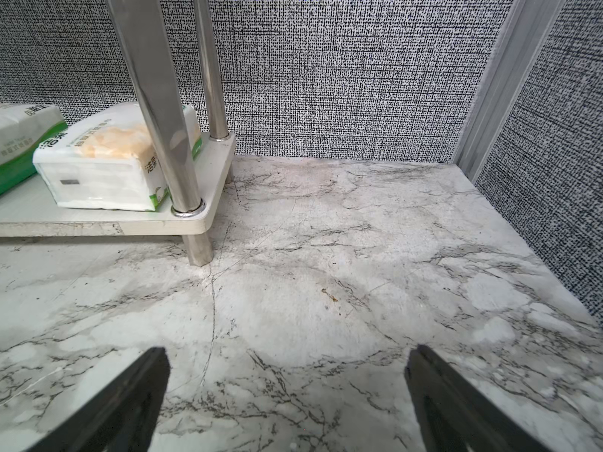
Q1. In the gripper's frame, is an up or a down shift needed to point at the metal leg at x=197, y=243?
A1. Down.

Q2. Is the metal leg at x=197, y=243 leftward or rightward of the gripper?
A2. Left.

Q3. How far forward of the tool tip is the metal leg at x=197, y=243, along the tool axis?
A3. 15.0 centimeters.

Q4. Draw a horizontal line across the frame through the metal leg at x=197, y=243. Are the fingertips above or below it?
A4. Below.

